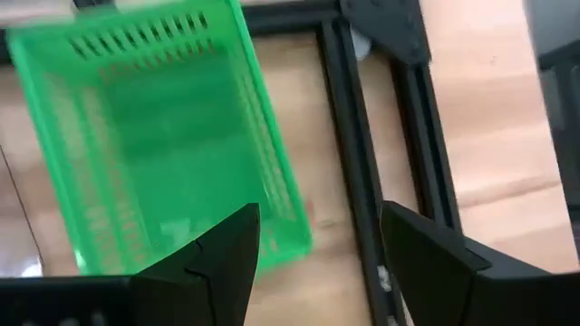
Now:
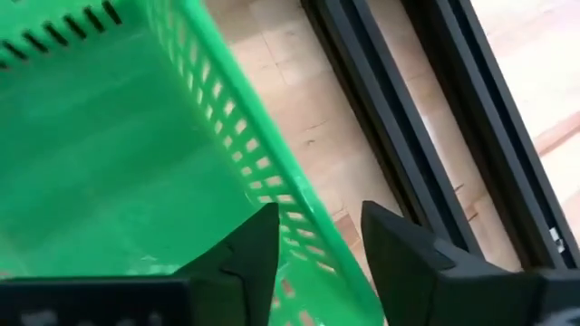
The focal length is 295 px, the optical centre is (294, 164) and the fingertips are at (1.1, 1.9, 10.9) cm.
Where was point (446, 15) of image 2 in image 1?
[412, 90]
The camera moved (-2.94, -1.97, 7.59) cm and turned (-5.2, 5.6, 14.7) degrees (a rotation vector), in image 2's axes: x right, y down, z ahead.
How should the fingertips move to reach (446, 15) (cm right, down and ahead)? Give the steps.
In image 1: (412, 90)
Lens distortion: small
Without the rotation = (412, 90) rotated by (5.2, -5.6, -14.7) degrees = (357, 40)
Shift in x = 357 - 446 = -89 px
Pixels from centre = 357 - 294 = 63 px
Depth = (focal length · move right - pixels from centre · move ahead) / shift = (295 · (-2.94) - 63 · 7.59) / (-89) = (-867.3 - 478.17) / (-89) = -1345.47 / (-89) = 15.1 cm
Right of the camera = (x - centre x) · depth / focal length = (446 - 294) · 15.1 / 295 = 7.8 cm
Down from the camera = (y - centre y) · depth / focal length = (15 - 164) · 15.1 / 295 = -7.6 cm
Offset = (right, down, depth) - fingertips = (7.8, -7.6, 15.1) - (1.1, 1.9, 10.9) = (6.7, -9.5, 4.2) cm
Is that point where the fingertips would close? no
